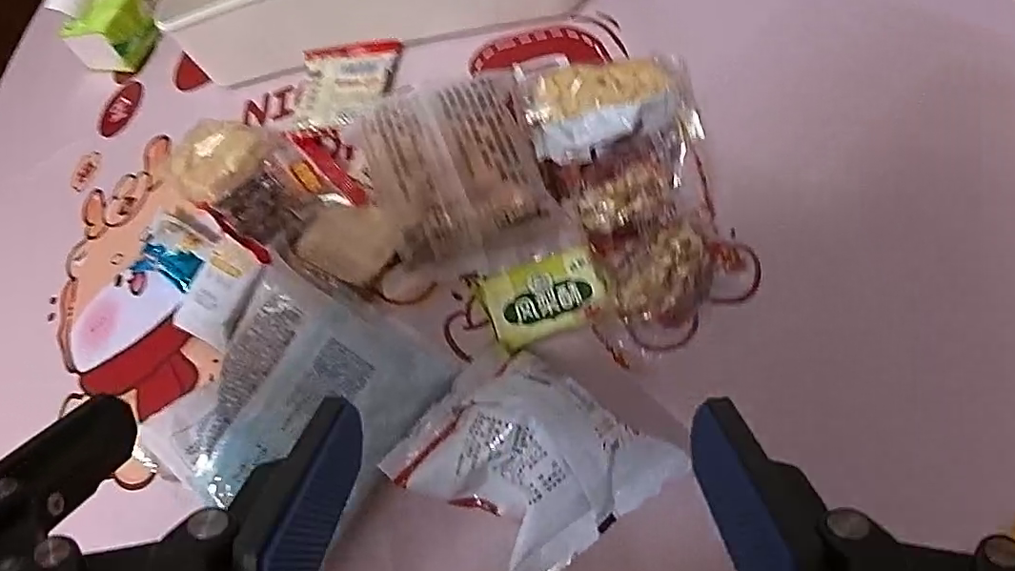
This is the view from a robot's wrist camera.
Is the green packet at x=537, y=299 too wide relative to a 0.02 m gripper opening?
Yes.
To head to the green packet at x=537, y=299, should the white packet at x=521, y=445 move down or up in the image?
Up.
